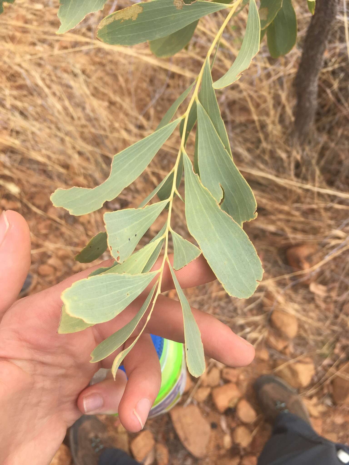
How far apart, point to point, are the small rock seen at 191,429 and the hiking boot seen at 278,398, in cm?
About 21.9 cm.
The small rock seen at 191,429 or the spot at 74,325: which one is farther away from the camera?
The small rock seen at 191,429.
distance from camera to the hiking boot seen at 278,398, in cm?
About 110.7 cm.
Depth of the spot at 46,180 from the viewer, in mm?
About 1161 mm.
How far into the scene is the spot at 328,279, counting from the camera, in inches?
About 42.6 in.
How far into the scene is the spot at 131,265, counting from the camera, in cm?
About 49.9 cm.
